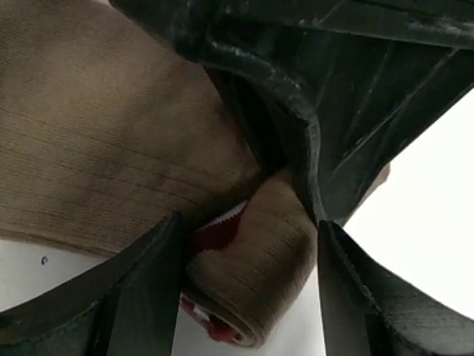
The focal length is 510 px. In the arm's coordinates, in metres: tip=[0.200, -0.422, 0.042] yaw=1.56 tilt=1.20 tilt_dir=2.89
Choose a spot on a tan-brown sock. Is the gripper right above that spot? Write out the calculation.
Tan-brown sock: at (12, 114)
Going straight down, the gripper lands at: (250, 229)
Gap right in the picture: about -0.064 m
Gap up in the picture: about 0.032 m
Picture right, in the arm's axes = (cos(yaw), sin(yaw)) = (cos(1.56), sin(1.56)) = (0.011, 1.000)
Picture up, in the arm's axes = (-sin(yaw), cos(yaw)) = (-1.000, 0.011)
Move = gap right * picture right + gap up * picture up = -0.064 * (0.011, 1.000) + 0.032 * (-1.000, 0.011) = (-0.033, -0.064) m
Goal = tip + move = (0.200, -0.422) + (-0.033, -0.064) = (0.167, -0.486) m
Length of the move = sqrt((-0.033)^2 + (-0.064)^2) = 0.072 m
Lined up (within 0.02 m)? 0.072 >= 0.02, so no
